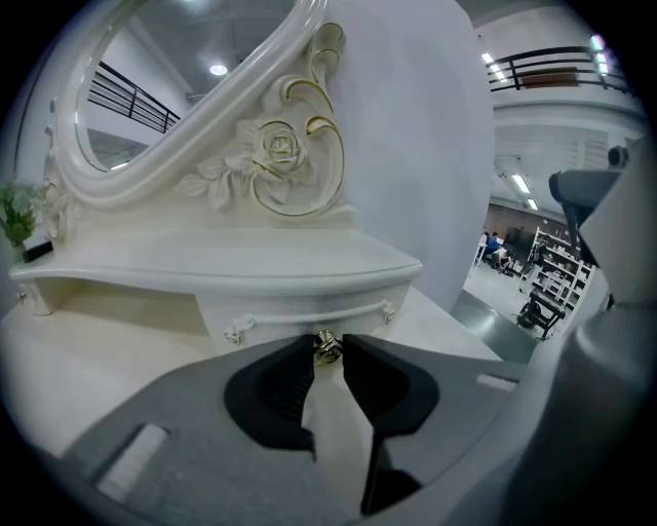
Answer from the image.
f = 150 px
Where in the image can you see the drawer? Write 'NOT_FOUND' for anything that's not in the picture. (298, 308)
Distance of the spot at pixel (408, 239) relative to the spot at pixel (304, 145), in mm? Straight line: 273mm.
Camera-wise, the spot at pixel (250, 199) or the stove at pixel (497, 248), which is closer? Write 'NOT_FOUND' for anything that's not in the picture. NOT_FOUND
